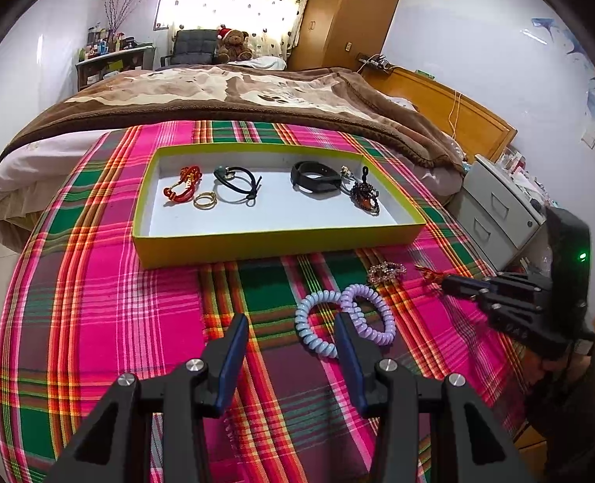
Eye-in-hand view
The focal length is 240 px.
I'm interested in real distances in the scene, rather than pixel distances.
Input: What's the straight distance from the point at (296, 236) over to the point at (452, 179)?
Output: Around 903 mm, point to point.
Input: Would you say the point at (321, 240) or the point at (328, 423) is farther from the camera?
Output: The point at (321, 240) is deeper.
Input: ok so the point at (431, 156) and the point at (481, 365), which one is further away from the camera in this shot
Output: It's the point at (431, 156).
